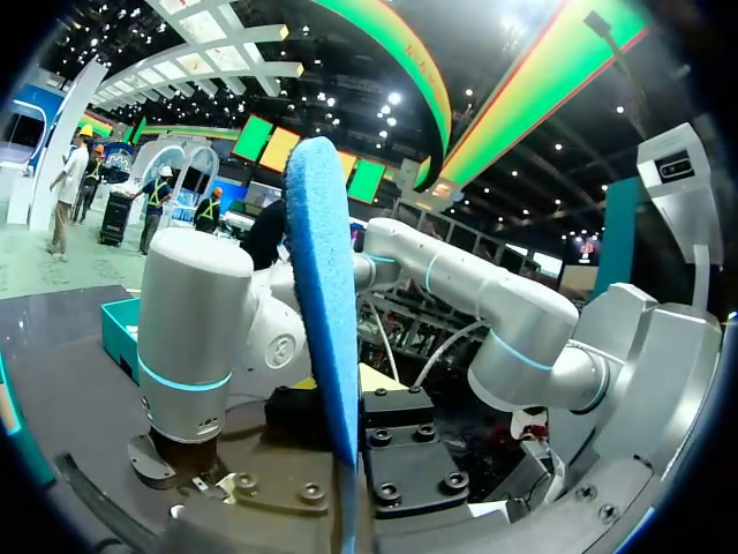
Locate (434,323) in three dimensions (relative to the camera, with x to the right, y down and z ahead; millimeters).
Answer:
(706, 457, 2255)

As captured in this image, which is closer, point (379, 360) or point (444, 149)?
point (379, 360)

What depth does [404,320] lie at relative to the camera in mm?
2358

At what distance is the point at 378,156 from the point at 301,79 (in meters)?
2.967

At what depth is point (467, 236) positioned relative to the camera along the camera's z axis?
2198 mm

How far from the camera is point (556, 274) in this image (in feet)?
16.757

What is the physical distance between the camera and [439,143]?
427.9cm

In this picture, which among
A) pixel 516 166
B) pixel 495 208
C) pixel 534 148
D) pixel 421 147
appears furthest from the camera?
pixel 495 208

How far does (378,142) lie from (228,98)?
4393mm

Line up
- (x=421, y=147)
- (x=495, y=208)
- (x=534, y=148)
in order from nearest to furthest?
(x=534, y=148)
(x=421, y=147)
(x=495, y=208)

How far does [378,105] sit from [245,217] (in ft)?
13.666

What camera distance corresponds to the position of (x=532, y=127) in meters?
2.494

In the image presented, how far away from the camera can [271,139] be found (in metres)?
5.614

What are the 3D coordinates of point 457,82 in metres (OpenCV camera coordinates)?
(1.741, -3.499, 3.119)

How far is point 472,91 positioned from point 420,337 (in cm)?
432.6

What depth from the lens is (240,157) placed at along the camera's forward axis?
545.3cm

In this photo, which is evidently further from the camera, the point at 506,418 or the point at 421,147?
the point at 421,147

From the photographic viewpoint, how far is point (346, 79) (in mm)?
3790

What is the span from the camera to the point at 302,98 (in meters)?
4.740

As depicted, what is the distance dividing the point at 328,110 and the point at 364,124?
100.4cm

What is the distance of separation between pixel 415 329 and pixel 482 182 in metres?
5.049

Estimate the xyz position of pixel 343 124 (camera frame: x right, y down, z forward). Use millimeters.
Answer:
(-466, -3977, 5499)

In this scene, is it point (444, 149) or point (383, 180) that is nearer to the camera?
point (444, 149)
